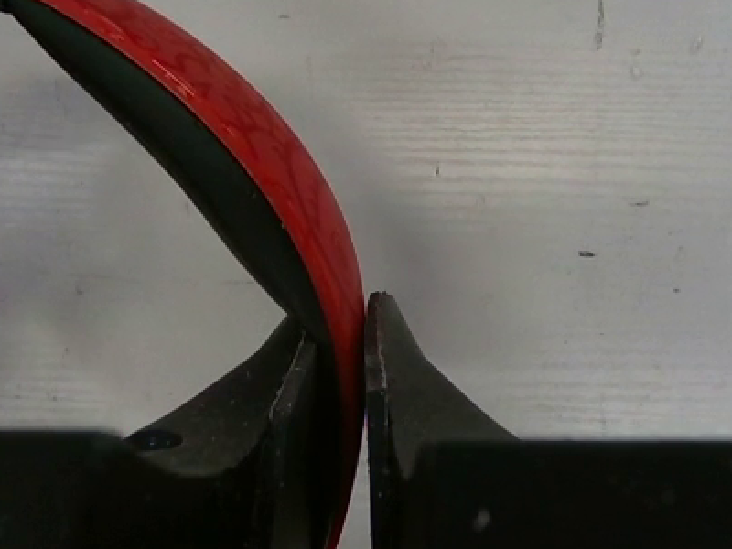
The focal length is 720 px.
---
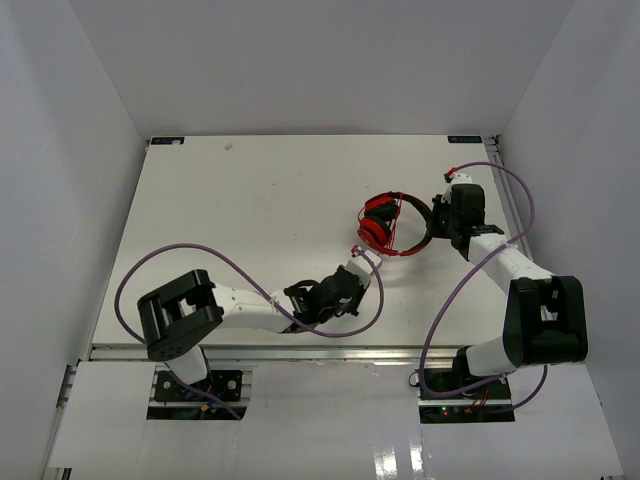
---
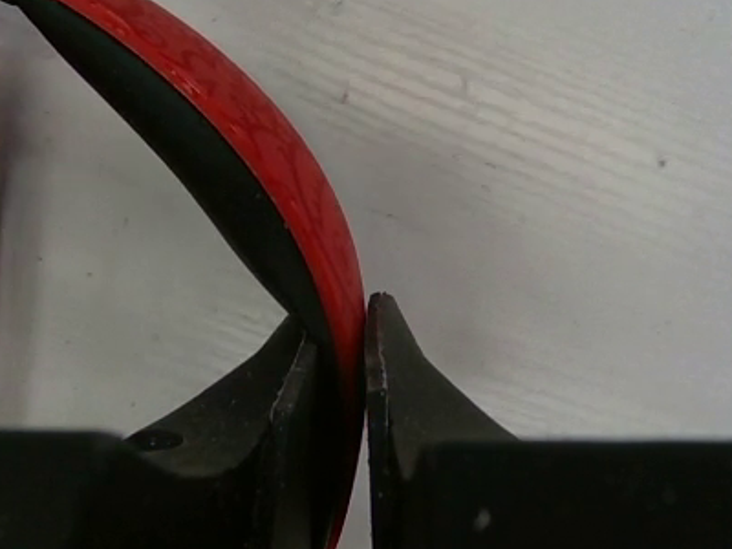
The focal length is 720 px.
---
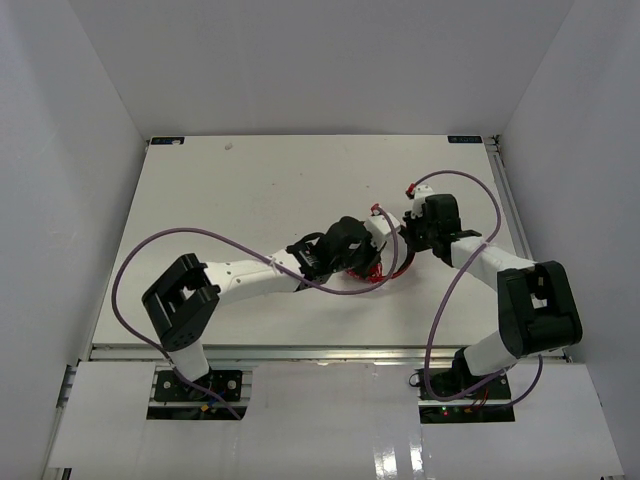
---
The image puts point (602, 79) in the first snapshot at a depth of 8.2 inches.
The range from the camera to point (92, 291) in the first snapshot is 9.6 inches.
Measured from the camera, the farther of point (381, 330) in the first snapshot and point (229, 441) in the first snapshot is point (381, 330) in the first snapshot.
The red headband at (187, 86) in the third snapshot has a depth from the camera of 4.3 inches.
